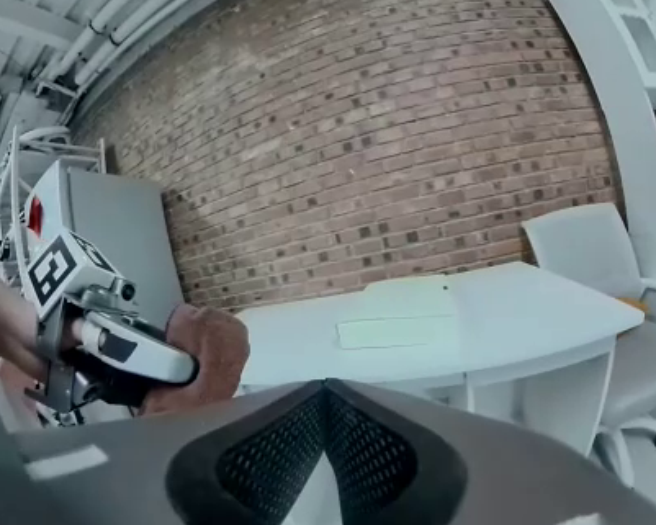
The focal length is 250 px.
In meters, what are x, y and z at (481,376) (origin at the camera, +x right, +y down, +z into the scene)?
(0.266, 0.198, 0.364)

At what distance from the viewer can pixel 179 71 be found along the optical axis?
1091 millimetres

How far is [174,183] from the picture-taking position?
1.193 metres

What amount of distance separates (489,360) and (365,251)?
69.2 centimetres

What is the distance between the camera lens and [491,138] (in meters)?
0.794

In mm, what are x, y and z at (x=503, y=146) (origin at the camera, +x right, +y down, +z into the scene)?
(680, -451, 787)

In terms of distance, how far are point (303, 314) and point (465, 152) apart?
868 millimetres

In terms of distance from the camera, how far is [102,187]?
2.683 feet

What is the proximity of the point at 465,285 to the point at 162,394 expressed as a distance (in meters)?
0.797

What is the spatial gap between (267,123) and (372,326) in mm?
996

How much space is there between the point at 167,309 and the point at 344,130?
1.151m

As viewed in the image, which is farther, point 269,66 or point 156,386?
point 269,66

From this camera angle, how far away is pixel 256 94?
1.003 m

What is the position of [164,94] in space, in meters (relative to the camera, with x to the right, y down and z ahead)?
(-0.978, -1.009, 1.140)

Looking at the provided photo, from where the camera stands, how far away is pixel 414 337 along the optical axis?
0.446 m

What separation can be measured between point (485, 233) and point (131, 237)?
150.1cm

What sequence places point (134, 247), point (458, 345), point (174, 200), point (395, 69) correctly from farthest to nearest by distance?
1. point (174, 200)
2. point (134, 247)
3. point (395, 69)
4. point (458, 345)

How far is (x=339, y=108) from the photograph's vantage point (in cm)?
92.5

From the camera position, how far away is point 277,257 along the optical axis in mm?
1092

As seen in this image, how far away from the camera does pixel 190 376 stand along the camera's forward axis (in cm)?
17.3

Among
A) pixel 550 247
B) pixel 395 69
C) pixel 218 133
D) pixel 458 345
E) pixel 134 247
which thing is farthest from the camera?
pixel 218 133

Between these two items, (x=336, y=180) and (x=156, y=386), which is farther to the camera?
(x=336, y=180)

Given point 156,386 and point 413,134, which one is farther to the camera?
point 413,134
